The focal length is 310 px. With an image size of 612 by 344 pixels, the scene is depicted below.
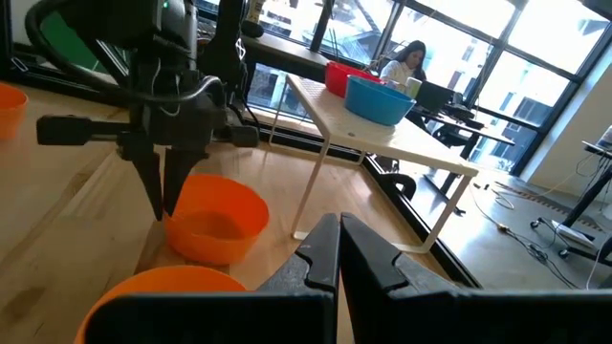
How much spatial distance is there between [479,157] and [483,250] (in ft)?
7.86

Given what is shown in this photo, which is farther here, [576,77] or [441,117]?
[576,77]

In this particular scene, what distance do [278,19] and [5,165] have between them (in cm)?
269.1

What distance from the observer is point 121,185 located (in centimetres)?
39.6

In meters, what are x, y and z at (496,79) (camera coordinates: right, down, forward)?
(2.251, -1.160, 3.812)

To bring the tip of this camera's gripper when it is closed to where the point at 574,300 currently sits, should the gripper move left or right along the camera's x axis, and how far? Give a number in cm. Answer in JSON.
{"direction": "right", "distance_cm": 2.0}

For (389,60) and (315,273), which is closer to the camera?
(315,273)

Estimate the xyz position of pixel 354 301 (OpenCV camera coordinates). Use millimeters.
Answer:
(11, 34, 84)

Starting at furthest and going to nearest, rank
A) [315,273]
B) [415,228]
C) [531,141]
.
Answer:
[531,141] → [415,228] → [315,273]

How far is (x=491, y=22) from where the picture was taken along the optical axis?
346.6 centimetres

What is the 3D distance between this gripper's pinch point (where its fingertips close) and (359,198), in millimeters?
488

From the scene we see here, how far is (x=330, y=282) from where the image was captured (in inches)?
2.46

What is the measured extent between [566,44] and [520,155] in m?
1.44

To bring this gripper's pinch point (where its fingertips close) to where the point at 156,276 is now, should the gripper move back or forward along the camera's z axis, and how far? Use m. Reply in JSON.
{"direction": "forward", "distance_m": 0.135}

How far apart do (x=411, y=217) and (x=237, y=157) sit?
0.33 m

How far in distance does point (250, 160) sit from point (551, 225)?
341.3 centimetres

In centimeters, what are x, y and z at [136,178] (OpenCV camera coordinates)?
(-23.4, 0.4, 41.8)

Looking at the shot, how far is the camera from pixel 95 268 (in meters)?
0.28

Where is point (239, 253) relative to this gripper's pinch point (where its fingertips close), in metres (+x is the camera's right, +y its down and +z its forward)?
(-0.088, 0.066, 0.227)

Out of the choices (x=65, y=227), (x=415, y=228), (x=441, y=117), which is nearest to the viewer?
(x=65, y=227)

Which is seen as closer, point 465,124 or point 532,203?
point 465,124

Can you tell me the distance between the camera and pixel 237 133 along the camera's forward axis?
32.0 cm

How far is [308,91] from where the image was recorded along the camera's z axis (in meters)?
0.53

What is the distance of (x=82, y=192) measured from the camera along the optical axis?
363mm

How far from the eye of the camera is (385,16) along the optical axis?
3.27 m

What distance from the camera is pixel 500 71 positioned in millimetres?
3774

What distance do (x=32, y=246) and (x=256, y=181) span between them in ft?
0.96
